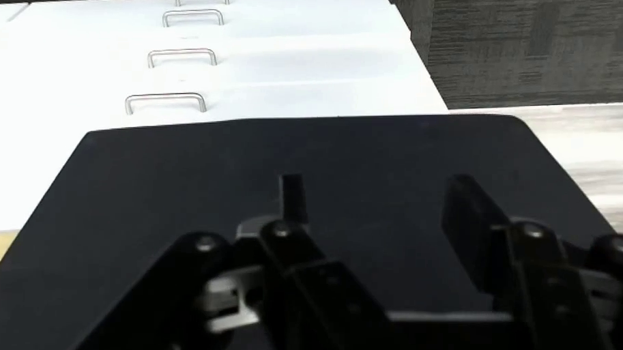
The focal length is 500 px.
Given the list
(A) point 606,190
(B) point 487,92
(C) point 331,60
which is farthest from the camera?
(A) point 606,190

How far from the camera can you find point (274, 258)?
0.374ft

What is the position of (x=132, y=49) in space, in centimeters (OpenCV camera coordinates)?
(-31.4, -22.1, 85.7)

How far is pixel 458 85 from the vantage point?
4.648 ft

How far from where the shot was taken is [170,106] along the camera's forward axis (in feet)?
2.249

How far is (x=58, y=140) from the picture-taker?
635 mm

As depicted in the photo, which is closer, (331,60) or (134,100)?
(134,100)

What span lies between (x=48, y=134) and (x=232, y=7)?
1.621ft

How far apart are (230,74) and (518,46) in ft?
3.005

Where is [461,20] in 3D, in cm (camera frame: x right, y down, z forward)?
(38.5, -40.0, 129.3)

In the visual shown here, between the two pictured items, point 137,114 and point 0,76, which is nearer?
point 137,114

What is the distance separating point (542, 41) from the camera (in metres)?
1.350

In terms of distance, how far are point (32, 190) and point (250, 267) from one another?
0.531 m

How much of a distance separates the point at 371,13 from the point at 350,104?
1.176ft

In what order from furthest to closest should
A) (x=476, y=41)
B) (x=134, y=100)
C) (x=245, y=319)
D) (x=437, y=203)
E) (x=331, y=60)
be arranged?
1. (x=476, y=41)
2. (x=331, y=60)
3. (x=134, y=100)
4. (x=437, y=203)
5. (x=245, y=319)

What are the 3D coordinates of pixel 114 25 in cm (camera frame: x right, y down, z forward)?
(-38.6, -29.3, 95.0)

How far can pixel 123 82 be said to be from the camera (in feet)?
2.473

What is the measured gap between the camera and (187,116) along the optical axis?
67.0 centimetres

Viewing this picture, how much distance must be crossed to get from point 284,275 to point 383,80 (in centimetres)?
67.2

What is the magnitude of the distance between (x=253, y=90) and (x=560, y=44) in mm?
1006

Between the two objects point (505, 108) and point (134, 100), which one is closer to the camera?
point (134, 100)

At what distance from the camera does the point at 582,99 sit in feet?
4.845

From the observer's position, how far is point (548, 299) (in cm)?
9.5
